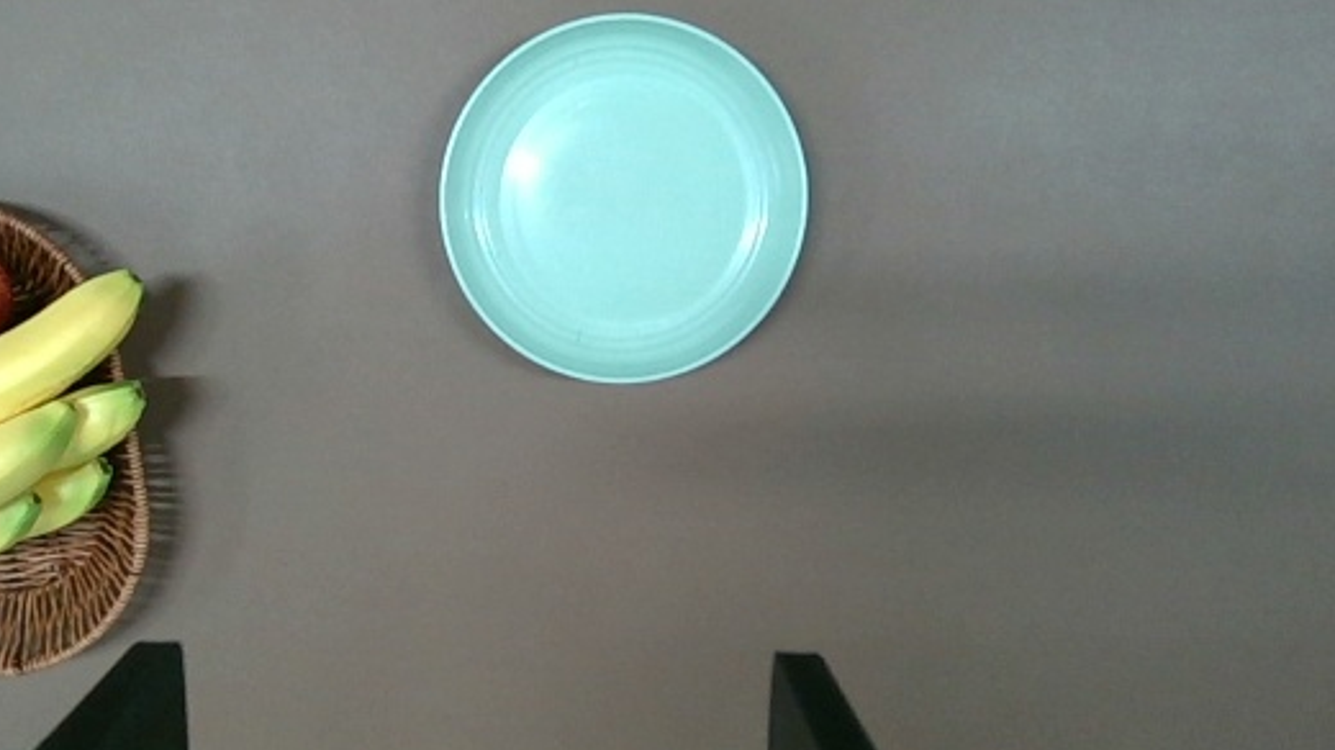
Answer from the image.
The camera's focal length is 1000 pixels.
The mint-green plate near (622, 191) lies, in relation to the brown wicker basket near (11, 615), on the right side of it in the image.
Toward the brown wicker basket near (11, 615), the mint-green plate near (622, 191) must move in the image in this vertical direction: down.
